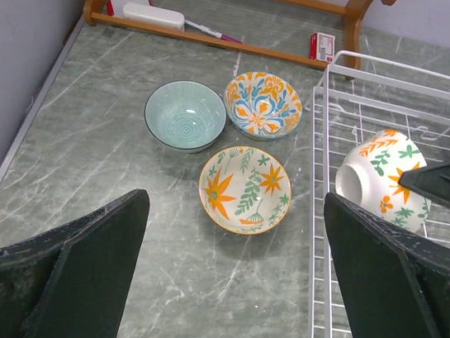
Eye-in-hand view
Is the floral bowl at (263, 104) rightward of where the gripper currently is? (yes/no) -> Yes
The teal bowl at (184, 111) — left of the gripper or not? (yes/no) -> Yes
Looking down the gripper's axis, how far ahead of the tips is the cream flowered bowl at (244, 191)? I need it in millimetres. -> 178 mm in the pointing direction.
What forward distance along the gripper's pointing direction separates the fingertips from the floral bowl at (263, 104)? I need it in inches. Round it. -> About 13 in, forward only.
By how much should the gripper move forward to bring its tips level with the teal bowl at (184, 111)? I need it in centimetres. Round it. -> 27 cm or so.
